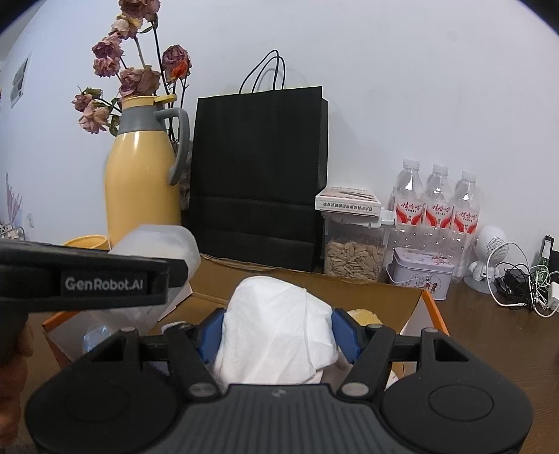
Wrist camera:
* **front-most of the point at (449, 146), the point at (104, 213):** the point at (449, 146)
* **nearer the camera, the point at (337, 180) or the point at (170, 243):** the point at (170, 243)
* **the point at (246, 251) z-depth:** 483 millimetres
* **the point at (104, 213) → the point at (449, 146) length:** 1009 millimetres
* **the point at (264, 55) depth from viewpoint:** 458 millimetres
